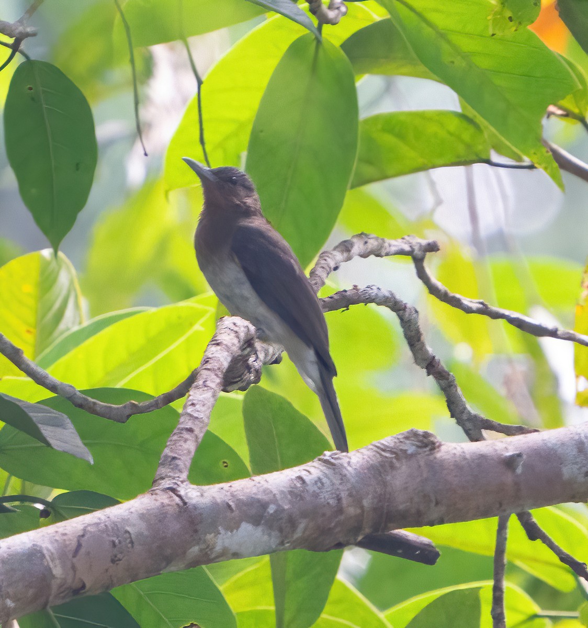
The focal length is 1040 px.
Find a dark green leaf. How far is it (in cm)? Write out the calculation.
Position in the image: (305, 143)
Endpoints: (303, 266), (312, 37)
Span in the image = sqrt((312 - 303)**2 + (266 - 37)**2) = 229 px
Physical span ~ 15.1 cm
Distance from the camera = focal length * physical span / span in the image = 1040 * 15.1 / 229 = 68.6 cm
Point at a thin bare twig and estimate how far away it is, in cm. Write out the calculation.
Position in the image: (425, 359)
Endpoints: (357, 288), (508, 434)
Span in the image = sqrt((508 - 357)**2 + (434 - 288)**2) = 210 px
Physical span ~ 14.3 cm
Distance from the camera = focal length * physical span / span in the image = 1040 * 14.3 / 210 = 70.8 cm
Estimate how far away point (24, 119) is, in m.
0.65
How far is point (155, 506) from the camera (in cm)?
46.7
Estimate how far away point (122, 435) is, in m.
0.59
